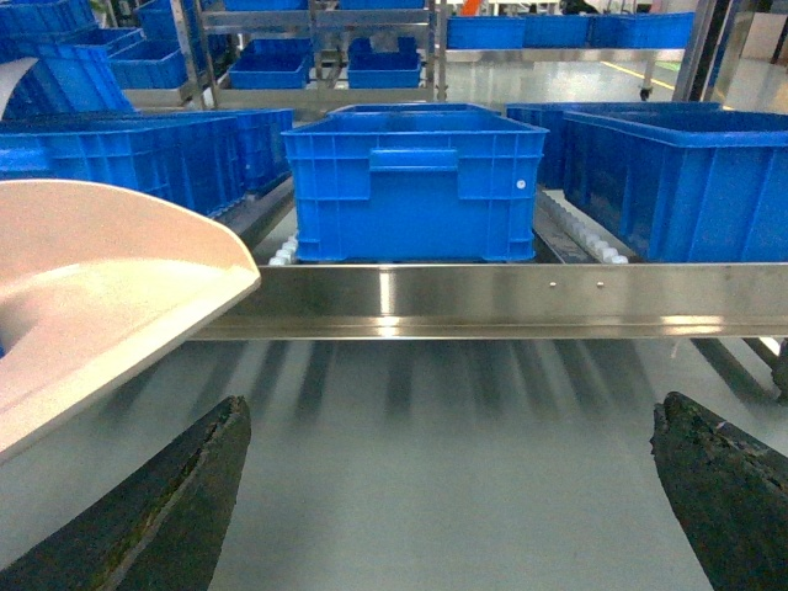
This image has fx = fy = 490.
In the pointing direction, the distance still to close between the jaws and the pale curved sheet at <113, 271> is 21 cm.
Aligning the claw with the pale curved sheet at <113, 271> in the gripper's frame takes 20 cm to the left and 7 cm down.
